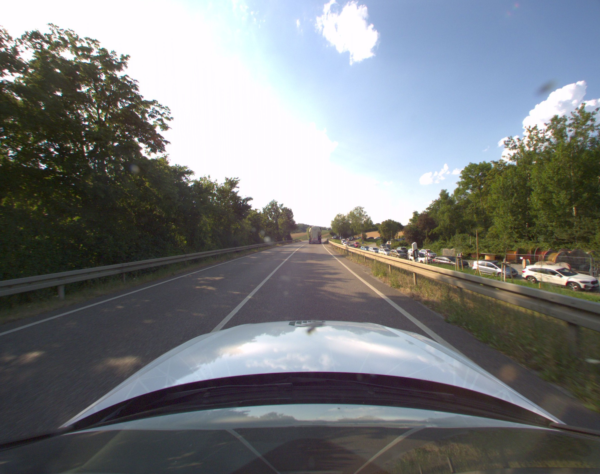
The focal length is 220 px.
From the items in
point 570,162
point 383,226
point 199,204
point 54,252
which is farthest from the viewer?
point 383,226

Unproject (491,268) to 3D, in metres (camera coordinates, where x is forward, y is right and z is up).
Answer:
(24.16, 20.12, -3.53)

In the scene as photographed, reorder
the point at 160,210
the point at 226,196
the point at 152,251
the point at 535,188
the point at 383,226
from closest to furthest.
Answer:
the point at 160,210, the point at 152,251, the point at 226,196, the point at 535,188, the point at 383,226

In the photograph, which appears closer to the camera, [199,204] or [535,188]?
[199,204]

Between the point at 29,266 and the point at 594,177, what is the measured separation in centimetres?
5201

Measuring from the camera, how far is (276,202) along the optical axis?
57279 mm

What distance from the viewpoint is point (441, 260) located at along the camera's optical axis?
31.1 metres

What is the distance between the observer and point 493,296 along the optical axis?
3677mm

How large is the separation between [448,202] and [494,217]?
28.5 ft

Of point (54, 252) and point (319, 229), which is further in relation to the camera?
point (319, 229)

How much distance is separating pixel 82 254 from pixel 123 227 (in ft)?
5.89

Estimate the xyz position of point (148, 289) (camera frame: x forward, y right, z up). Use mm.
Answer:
(7097, -4911, -1682)

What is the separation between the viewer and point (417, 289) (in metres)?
6.11

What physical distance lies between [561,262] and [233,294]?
36.8 m

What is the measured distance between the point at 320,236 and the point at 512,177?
37317 mm

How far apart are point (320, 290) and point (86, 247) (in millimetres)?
9954

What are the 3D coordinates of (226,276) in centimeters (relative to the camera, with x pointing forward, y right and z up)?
(947, -330, -169)

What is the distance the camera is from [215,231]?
2256cm

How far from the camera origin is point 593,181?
28997 millimetres

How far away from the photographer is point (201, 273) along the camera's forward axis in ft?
33.2

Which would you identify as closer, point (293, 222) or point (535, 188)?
point (535, 188)

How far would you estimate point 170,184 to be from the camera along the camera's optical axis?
41.1ft

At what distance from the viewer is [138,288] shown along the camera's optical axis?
7.26 m
